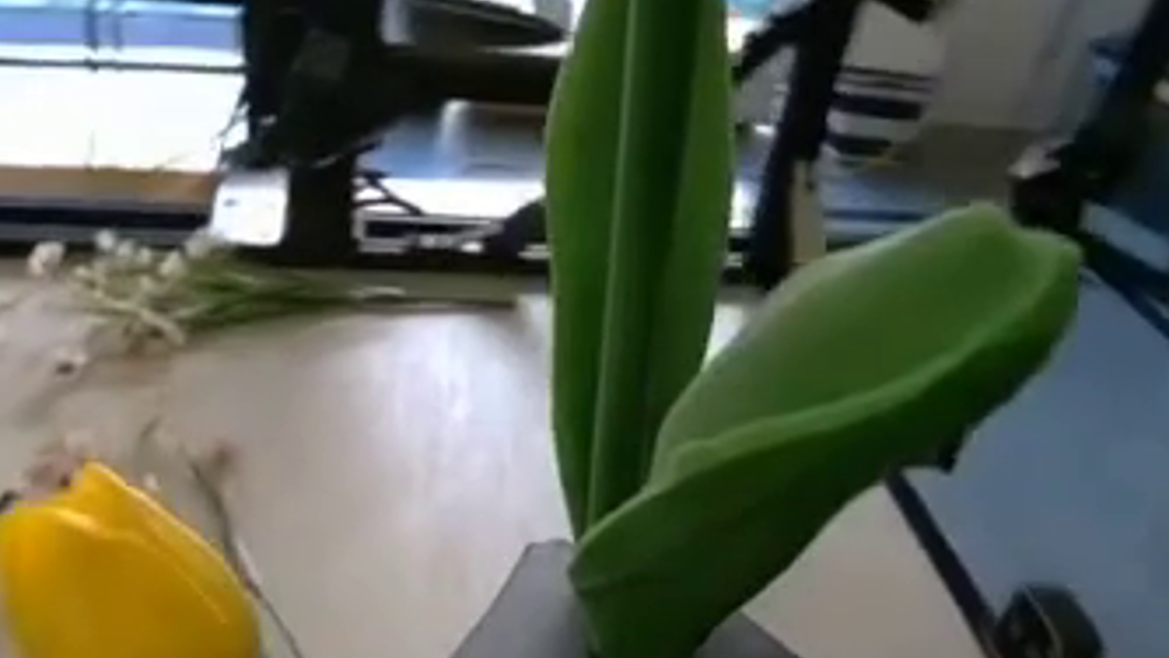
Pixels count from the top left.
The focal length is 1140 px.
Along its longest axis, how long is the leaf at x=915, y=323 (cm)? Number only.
4.2
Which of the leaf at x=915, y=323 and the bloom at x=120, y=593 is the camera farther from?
bloom
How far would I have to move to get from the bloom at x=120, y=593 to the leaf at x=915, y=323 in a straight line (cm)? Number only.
12.6
